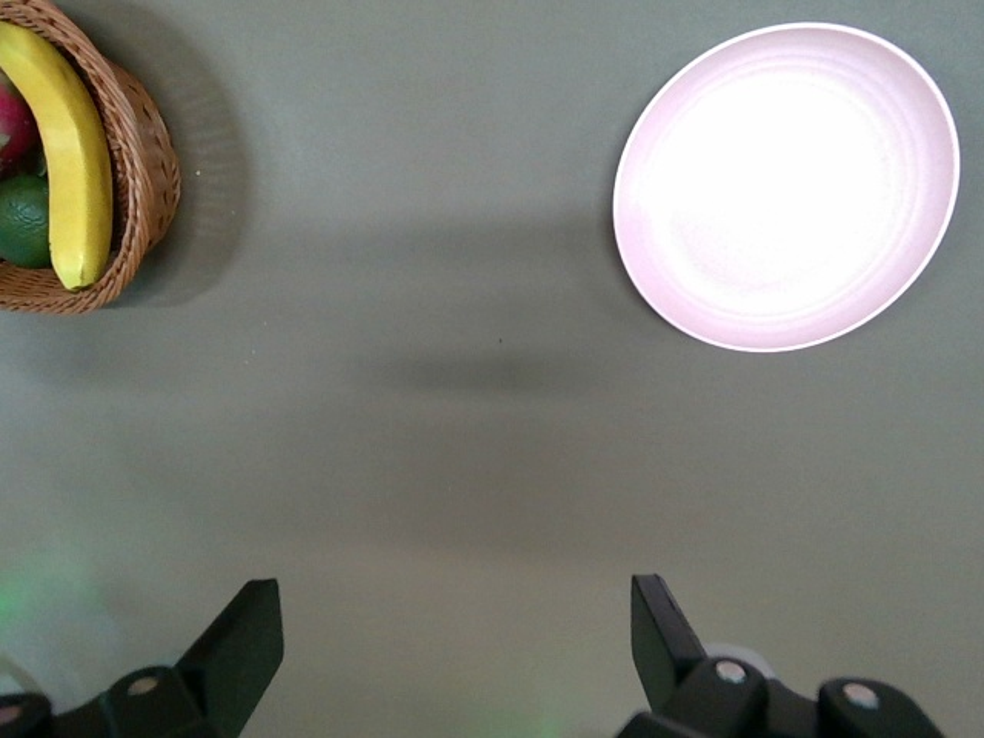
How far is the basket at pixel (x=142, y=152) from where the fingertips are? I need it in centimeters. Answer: 41.7
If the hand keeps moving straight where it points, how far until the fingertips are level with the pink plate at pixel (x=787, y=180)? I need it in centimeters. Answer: 23.1
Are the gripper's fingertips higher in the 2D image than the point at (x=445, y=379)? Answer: nope
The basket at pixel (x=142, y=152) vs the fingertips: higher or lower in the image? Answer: higher
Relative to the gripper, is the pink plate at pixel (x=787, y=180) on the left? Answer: nope
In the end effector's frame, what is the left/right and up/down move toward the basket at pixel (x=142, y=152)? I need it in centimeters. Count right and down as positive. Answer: [-24.0, -18.5]
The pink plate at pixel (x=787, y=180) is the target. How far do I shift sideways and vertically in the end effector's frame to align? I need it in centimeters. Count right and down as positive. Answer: [19.9, -15.6]
